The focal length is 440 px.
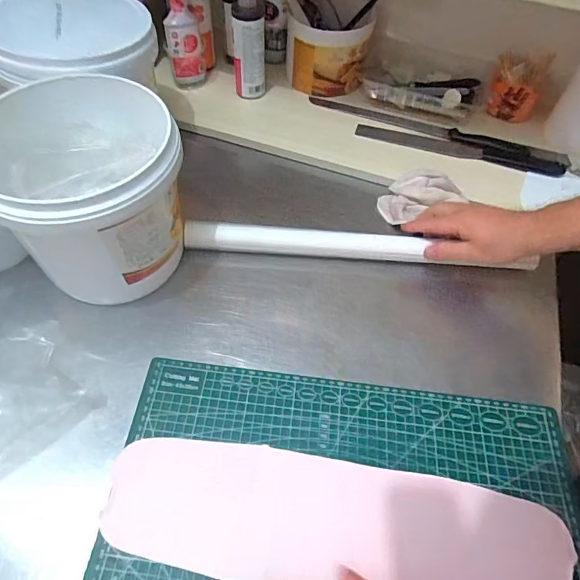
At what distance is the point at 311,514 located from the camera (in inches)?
16.85

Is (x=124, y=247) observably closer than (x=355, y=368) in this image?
Yes

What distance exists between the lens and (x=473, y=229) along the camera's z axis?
512 millimetres

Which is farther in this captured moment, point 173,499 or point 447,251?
point 447,251

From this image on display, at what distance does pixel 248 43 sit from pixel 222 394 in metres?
0.53

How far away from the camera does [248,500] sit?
432 millimetres

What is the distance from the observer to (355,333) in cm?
53.3

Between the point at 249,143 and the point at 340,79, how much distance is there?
21.1 cm

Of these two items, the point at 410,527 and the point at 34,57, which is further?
the point at 34,57

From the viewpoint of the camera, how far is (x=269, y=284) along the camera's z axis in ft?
1.88

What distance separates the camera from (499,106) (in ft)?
2.47

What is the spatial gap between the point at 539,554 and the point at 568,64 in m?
0.72

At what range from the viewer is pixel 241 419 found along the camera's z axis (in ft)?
1.55

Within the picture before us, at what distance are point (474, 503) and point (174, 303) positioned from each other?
15.14 inches

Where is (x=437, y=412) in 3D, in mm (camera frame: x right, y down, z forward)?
(158, 130, 485)

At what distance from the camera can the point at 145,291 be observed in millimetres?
535

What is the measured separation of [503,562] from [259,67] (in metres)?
0.73

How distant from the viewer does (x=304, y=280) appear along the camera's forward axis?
0.59m

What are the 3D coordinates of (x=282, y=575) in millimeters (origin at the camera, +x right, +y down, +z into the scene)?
(-7, 249, 399)

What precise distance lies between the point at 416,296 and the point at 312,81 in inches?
17.39

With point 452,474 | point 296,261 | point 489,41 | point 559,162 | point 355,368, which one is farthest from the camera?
point 489,41

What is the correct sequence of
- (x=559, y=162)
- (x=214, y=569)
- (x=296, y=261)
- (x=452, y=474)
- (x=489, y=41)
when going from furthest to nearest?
(x=489, y=41), (x=559, y=162), (x=296, y=261), (x=452, y=474), (x=214, y=569)

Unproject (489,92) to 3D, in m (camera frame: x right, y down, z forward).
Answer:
(0.347, -0.346, 0.759)
